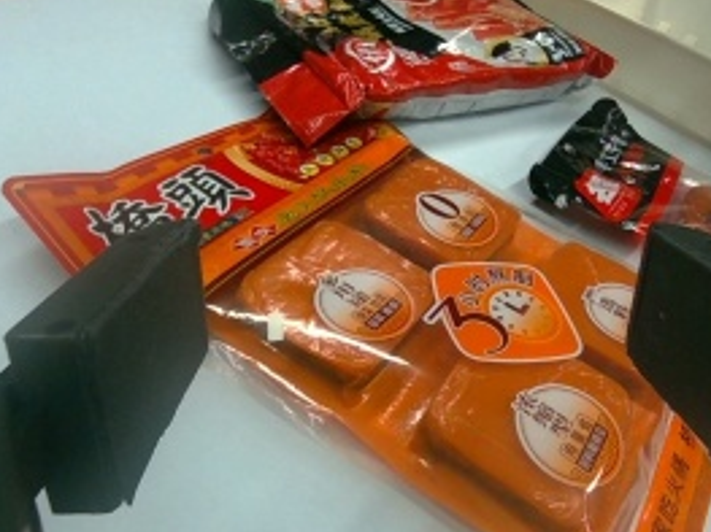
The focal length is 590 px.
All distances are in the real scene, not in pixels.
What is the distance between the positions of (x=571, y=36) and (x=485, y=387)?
283 mm

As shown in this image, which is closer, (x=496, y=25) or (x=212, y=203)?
(x=212, y=203)

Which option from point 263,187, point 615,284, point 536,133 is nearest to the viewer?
point 615,284

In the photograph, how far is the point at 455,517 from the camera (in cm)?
17.5

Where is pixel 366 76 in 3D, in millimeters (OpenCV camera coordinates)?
(6, -94, 293)

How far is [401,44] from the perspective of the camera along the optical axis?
35.8 cm

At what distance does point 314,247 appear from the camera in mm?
227

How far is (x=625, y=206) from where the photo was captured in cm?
29.1

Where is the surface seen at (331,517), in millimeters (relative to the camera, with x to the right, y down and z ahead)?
(-7, 75, 173)

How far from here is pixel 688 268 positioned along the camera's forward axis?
86 millimetres

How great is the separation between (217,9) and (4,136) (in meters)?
0.145

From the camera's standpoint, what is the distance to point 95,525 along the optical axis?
0.162 meters

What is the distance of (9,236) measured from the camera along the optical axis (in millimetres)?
231

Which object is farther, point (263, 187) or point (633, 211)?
point (633, 211)

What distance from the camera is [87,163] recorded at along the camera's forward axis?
0.268 metres

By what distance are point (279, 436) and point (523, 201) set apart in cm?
18.0

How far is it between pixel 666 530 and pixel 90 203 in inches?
9.09
